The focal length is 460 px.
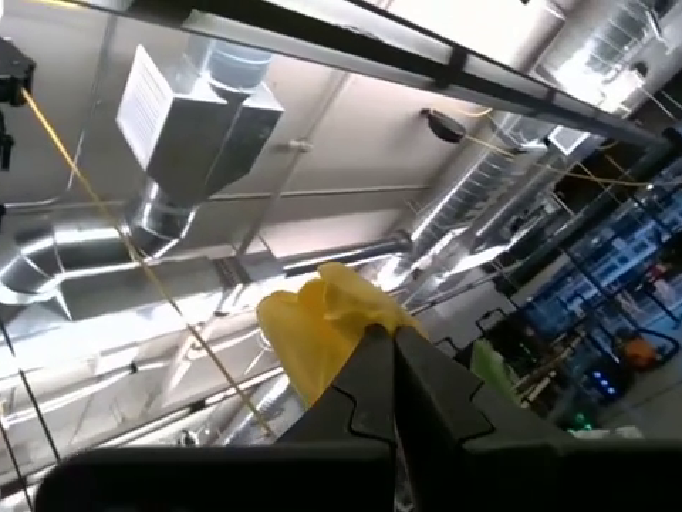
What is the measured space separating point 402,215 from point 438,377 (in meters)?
4.586

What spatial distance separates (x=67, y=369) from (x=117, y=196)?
1.529 meters

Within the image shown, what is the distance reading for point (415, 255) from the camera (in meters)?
4.796

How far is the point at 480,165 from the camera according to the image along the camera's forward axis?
4068 mm

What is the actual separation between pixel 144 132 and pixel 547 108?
2.193 m

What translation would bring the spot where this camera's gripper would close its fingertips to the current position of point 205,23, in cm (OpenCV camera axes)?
(-31.9, -54.7, 93.4)

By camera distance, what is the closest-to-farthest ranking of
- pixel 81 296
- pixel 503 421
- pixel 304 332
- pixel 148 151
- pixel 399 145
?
pixel 503 421
pixel 304 332
pixel 148 151
pixel 81 296
pixel 399 145

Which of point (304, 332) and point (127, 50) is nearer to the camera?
point (304, 332)

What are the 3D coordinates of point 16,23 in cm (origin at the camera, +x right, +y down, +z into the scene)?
(-110.5, -79.0, 156.0)

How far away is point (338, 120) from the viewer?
9.661ft

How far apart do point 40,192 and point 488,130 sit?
3225 millimetres

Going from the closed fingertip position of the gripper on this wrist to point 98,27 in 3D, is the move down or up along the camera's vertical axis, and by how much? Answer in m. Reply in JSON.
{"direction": "up", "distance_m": 0.874}

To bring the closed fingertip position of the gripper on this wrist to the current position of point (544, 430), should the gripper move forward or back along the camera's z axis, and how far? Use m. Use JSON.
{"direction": "back", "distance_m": 0.051}

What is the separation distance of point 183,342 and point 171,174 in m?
2.167

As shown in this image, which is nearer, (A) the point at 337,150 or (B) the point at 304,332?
(B) the point at 304,332

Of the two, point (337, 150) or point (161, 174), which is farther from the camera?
point (337, 150)

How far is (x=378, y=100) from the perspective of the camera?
3016 millimetres

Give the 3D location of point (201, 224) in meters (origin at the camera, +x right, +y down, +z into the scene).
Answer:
(-0.901, -0.205, 2.962)

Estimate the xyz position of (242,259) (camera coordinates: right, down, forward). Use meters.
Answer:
(-0.715, 0.026, 3.329)

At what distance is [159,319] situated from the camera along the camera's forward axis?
295.4 cm

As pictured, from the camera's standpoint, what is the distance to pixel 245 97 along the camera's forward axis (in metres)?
1.765

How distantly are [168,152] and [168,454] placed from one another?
6.145ft

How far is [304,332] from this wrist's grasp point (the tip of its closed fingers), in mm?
22

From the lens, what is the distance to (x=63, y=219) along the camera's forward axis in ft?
6.705

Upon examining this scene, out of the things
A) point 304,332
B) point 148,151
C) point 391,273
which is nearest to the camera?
point 304,332

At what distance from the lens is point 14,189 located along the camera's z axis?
6.584ft

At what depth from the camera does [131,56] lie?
73.65 inches
